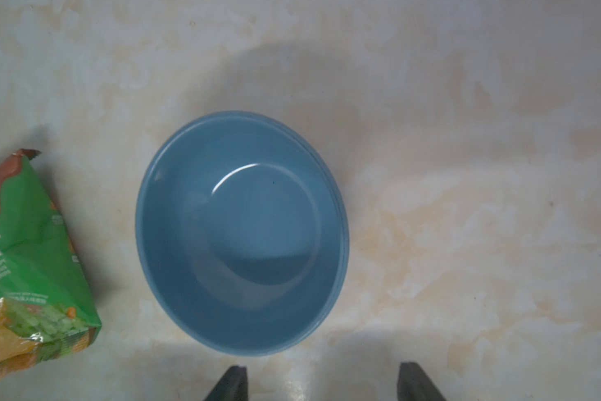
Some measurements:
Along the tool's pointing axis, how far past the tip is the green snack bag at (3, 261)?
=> 8.1 centimetres.
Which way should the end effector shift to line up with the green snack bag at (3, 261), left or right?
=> Left.
